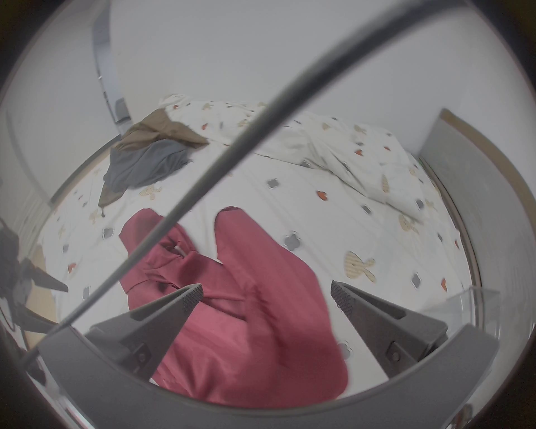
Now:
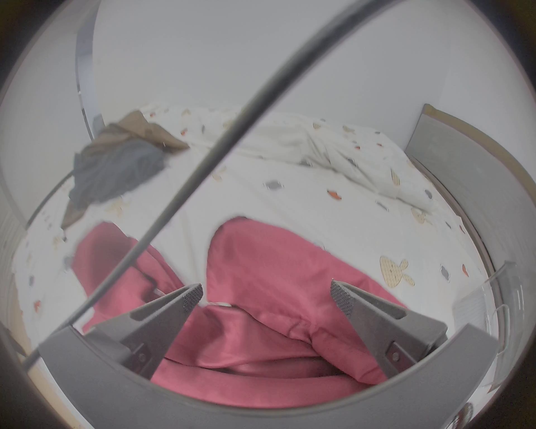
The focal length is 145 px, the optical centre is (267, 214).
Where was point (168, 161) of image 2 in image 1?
[191, 155]
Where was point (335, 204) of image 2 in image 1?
[321, 204]
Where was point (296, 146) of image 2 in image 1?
[298, 149]
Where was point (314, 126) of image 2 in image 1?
[323, 126]
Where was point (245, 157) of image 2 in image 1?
[255, 156]
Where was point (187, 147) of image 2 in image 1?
[207, 143]
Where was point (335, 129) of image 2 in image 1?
[344, 129]
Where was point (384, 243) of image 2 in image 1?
[355, 241]
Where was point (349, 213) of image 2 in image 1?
[330, 213]
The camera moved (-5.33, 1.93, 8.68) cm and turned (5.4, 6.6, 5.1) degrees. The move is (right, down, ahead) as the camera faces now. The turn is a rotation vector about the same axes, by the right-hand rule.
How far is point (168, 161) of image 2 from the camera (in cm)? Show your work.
Same point in image 1: (191, 155)
Lens distortion: too large to triangulate
Estimated depth ≈ 40.7 cm
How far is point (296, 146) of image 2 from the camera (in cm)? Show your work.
Same point in image 1: (298, 149)
Lens distortion: small
Corrected for the turn = (298, 149) rotated by (-5.4, -6.6, -5.1) degrees = (275, 164)
Shift in x = 275 - 296 = -21 px
Pixels from centre = 275 - 267 = 8 px
Depth = (focal length × move right - pixels from centre × move ahead) / shift = (145 × (-5.33) - 8 × 8.68) / (-21) = (-772.85 - 69.44) / (-21) = -842.29 / (-21) = 40.1 cm
